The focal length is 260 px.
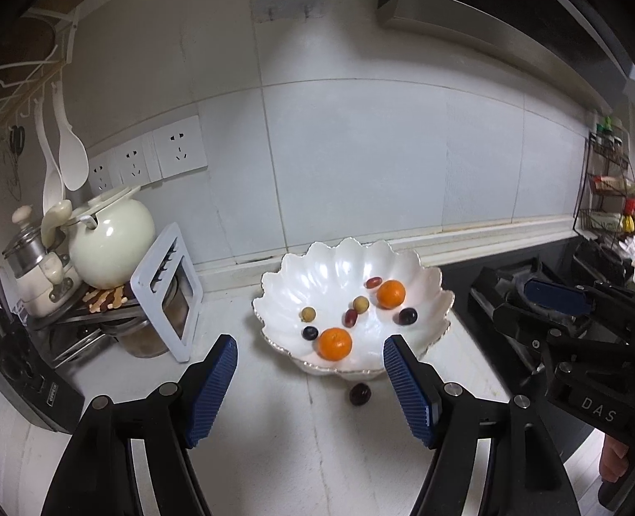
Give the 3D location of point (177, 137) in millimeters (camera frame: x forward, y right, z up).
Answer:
(343, -226, 201)

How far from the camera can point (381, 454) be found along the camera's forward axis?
21.5 cm

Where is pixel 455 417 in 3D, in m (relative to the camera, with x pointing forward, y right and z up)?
(0.059, 0.043, -0.048)

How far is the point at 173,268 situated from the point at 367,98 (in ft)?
1.378

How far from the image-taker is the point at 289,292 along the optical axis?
41.5 cm

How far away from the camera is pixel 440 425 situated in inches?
2.39

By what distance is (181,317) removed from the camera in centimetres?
38.2

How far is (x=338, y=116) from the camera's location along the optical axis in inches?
14.92

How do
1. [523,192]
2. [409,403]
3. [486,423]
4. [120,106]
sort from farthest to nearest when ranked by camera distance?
[523,192] > [120,106] > [409,403] > [486,423]

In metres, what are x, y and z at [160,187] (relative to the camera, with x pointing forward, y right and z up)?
(0.383, -0.277, 0.128)

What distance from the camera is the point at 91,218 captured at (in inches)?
9.31

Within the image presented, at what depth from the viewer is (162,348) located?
348 mm

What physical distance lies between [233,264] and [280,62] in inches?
15.03

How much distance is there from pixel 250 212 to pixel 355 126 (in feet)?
0.780

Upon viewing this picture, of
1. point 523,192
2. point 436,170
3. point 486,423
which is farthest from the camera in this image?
point 523,192

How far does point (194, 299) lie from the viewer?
431 mm

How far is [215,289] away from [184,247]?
4.74 inches

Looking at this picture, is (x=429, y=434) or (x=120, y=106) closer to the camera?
(x=429, y=434)

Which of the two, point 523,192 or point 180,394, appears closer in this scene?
point 180,394

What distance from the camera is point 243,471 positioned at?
0.668 feet

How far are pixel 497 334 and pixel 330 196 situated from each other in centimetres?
37.2

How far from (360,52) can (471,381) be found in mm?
524

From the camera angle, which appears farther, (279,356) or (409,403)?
(279,356)
